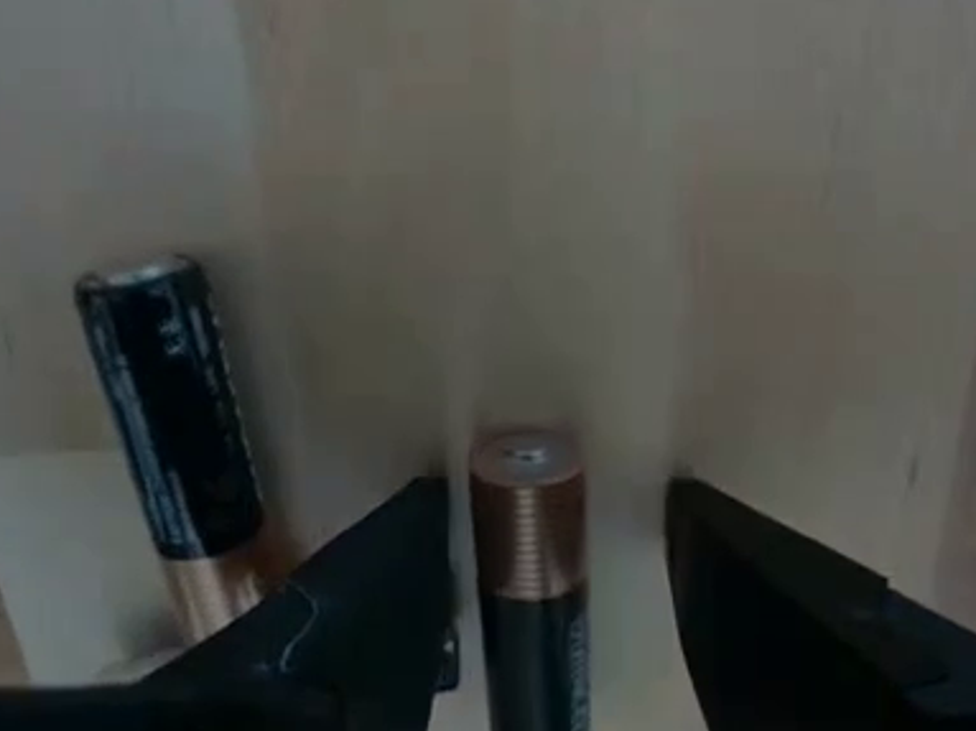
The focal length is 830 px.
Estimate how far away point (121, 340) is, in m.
0.09
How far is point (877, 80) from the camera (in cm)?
8.6
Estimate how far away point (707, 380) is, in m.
0.10
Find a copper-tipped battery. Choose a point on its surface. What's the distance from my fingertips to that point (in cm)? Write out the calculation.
Where the fingertips would meet: pixel (556, 511), depth ≈ 10.9 cm
Copper-tipped battery: pixel (528, 505), depth ≈ 9.4 cm
Forward = object depth − fingertip depth = 9.4 − 10.9 = -1.5 cm
Right of the fingertips ≈ -0.5 cm
Down from the fingertips ≈ -0.3 cm
Total distance = √(forward² + right² + down²) = √((-1.5)² + (-0.5)² + (-0.3)²) = 1.6 cm
